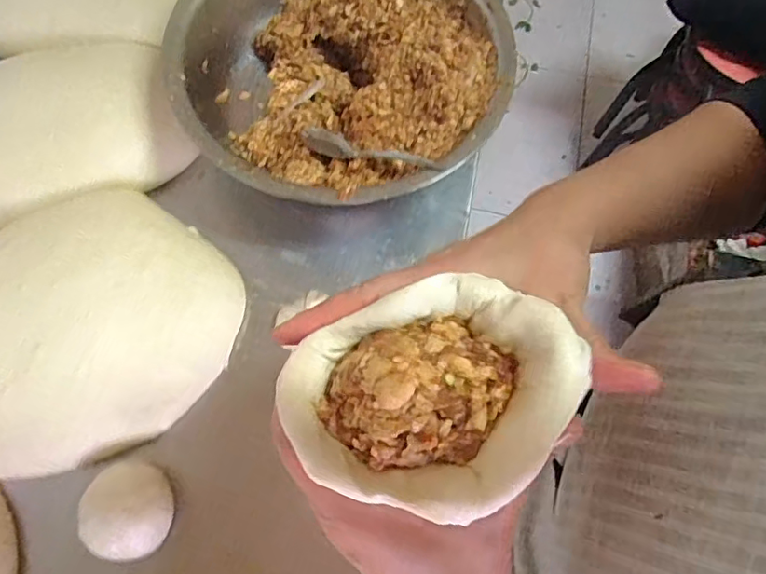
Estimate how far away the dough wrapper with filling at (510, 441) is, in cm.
22.4
